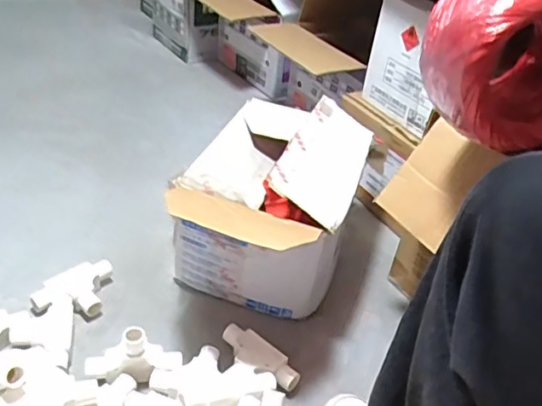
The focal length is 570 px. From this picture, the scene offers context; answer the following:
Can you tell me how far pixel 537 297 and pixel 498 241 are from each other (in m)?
0.035

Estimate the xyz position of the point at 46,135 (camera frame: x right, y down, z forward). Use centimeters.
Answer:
(-40.8, -12.3, 103.7)

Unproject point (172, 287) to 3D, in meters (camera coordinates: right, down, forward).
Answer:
(-0.138, 0.118, 0.800)

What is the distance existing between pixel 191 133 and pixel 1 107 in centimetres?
35.6

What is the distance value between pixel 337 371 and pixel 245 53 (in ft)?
2.516

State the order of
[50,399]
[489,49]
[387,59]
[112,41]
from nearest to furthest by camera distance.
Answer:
[489,49] → [50,399] → [387,59] → [112,41]

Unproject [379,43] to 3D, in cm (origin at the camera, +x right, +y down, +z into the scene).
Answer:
(16.1, -23.7, 84.8)

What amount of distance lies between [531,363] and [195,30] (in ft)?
3.688

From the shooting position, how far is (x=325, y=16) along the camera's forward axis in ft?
3.761

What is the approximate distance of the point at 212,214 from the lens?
2.084 feet

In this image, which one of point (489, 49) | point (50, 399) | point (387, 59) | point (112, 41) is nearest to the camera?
point (489, 49)

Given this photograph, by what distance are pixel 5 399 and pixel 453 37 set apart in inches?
22.29

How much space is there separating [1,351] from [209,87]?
71.1 cm

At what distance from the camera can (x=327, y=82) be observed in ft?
3.475

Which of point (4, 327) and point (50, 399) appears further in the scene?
point (4, 327)

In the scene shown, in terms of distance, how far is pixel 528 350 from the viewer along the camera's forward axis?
282 mm

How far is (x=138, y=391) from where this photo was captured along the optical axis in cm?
64.4

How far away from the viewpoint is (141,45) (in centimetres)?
125.5

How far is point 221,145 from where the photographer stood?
775mm

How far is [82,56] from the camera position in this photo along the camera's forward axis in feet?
4.099

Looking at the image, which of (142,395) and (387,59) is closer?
(142,395)

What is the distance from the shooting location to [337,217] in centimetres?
69.2

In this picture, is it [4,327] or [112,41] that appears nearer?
[4,327]
